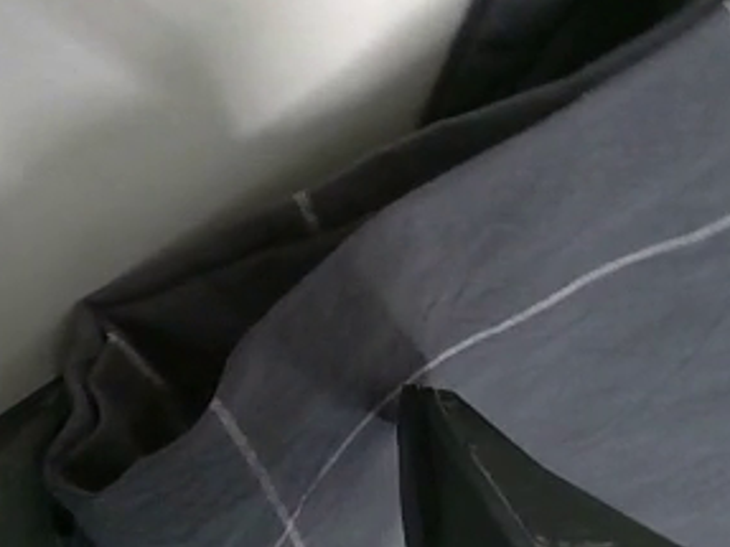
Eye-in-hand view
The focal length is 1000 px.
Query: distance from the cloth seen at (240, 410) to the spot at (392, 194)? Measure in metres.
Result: 0.038 metres
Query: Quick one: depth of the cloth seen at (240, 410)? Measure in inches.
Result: 5.2 inches
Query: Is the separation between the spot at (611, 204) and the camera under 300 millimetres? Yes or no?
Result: Yes
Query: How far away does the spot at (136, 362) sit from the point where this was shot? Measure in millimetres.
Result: 134 millimetres
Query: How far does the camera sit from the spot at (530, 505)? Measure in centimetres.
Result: 9.8 centimetres
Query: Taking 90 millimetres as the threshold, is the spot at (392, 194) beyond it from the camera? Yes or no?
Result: Yes
